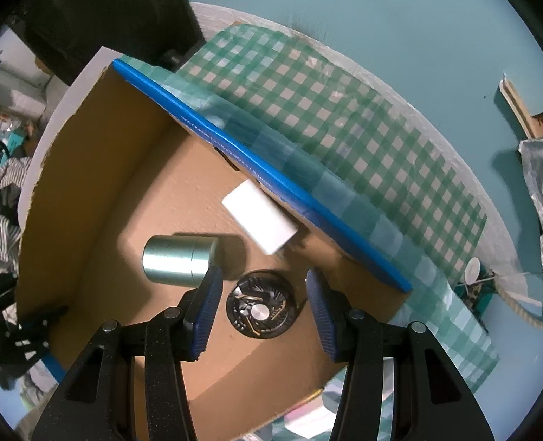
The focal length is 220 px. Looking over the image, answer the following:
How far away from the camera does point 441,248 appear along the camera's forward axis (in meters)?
0.53

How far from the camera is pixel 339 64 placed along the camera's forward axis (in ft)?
1.67

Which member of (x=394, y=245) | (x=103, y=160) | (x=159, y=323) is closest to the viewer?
(x=159, y=323)

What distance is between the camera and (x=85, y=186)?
144 millimetres

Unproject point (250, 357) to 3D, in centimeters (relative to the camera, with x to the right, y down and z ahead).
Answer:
(-2.1, 14.4, 19.4)

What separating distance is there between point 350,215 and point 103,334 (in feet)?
0.66

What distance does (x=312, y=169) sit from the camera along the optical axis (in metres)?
0.19

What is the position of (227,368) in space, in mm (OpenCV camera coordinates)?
(-47, 166, 198)

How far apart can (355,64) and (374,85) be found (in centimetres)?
8.6

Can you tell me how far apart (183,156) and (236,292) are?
14.1cm

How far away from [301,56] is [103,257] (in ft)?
2.32

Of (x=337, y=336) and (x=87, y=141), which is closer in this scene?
(x=337, y=336)

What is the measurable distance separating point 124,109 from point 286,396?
0.24 metres

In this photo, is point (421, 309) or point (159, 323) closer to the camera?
point (159, 323)

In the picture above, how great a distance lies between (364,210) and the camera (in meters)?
0.19

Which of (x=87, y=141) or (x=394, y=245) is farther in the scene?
(x=394, y=245)

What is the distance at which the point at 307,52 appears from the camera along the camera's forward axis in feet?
1.70

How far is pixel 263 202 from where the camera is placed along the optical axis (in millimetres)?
151

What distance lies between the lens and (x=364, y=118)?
51.3 cm

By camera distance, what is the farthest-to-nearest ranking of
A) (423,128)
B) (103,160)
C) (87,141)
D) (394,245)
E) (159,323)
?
(423,128)
(394,245)
(103,160)
(87,141)
(159,323)

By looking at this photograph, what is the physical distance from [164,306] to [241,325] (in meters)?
0.10

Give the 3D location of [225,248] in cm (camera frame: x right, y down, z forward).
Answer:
(-4.2, 2.6, 19.8)

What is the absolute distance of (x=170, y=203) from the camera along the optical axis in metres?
0.20
